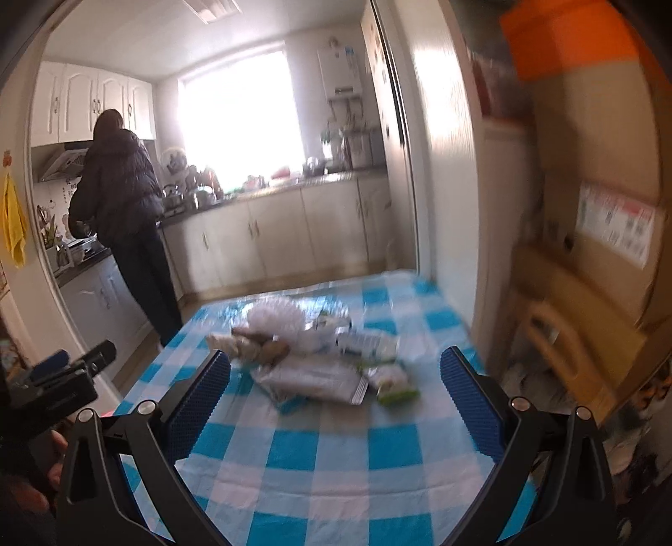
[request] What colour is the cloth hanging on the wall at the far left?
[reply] Yellow
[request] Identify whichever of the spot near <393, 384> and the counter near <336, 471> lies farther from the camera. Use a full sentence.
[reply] Looking at the spot near <393, 384> and the counter near <336, 471>, the one further back is the spot near <393, 384>.
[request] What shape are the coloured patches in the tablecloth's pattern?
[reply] They are squares arranged in a check.
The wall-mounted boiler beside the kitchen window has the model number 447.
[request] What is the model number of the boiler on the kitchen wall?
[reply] 447
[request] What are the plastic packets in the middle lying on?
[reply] The table covered with a cloth
